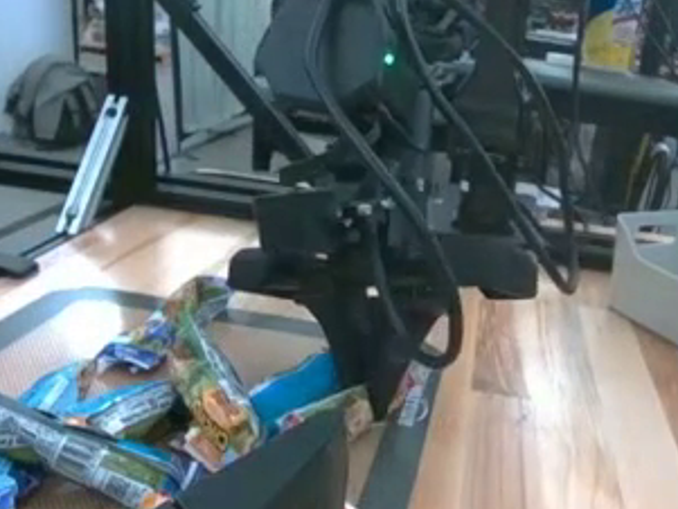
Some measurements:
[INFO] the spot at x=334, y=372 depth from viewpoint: 0.438 m
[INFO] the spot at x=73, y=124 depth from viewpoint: 4.227 m
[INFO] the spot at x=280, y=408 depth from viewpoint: 0.413 m
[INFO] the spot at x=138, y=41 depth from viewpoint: 0.759 m
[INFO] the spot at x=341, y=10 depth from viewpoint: 0.374 m
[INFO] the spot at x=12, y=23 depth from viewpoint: 4.010 m
